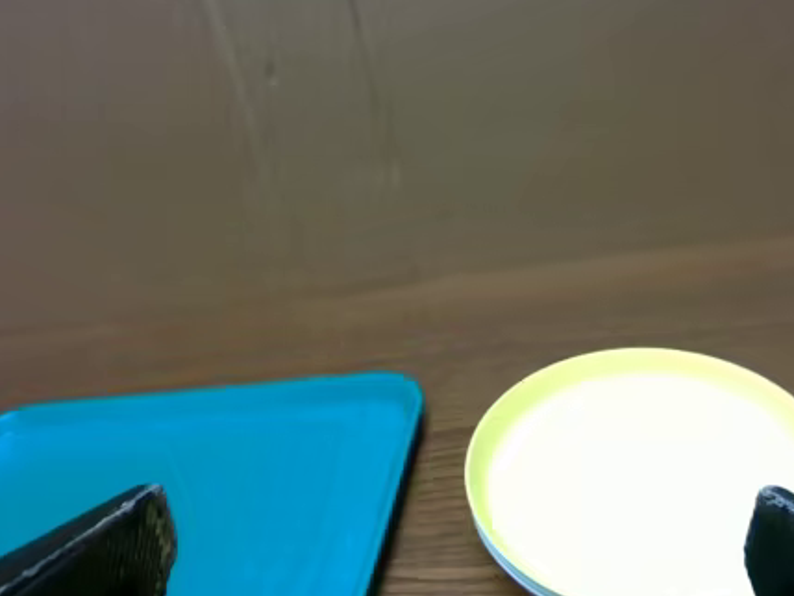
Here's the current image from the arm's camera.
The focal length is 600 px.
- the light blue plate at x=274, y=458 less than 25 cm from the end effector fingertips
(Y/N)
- N
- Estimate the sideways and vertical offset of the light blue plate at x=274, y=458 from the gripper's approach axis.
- left: 12.9 cm and down: 20.5 cm
